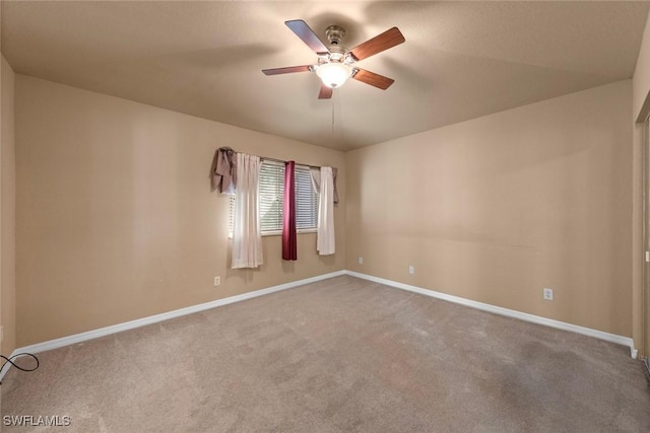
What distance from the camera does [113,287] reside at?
272 cm

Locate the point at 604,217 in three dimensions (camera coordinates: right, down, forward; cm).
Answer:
(271, 1, 252)

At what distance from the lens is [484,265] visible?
331 centimetres

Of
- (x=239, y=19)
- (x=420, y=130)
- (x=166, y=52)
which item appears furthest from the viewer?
(x=420, y=130)

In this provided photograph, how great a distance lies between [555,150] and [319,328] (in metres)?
3.15

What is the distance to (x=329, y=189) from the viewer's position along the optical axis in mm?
4672

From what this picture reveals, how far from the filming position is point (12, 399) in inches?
68.6

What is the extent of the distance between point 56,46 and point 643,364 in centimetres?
516

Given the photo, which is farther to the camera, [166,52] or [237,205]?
[237,205]

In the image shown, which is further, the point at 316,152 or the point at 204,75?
the point at 316,152

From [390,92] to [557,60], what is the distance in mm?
1321

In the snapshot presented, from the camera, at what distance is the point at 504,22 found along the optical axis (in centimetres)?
167

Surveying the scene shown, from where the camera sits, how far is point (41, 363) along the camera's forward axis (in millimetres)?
2150

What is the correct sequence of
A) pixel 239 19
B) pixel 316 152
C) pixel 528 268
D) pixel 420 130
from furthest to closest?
1. pixel 316 152
2. pixel 420 130
3. pixel 528 268
4. pixel 239 19

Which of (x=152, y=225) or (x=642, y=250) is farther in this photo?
(x=152, y=225)

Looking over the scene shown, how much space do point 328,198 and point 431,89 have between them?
248 cm

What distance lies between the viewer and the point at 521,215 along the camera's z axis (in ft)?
9.89

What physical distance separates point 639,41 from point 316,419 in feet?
11.0

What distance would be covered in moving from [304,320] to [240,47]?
2686mm

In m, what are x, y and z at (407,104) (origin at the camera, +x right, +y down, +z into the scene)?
(0.94, -1.27, 2.97)

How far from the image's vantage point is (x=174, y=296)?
3.11 meters

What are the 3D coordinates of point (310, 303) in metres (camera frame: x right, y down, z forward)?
(-0.20, 1.17, 3.50)

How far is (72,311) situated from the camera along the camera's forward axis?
8.23ft
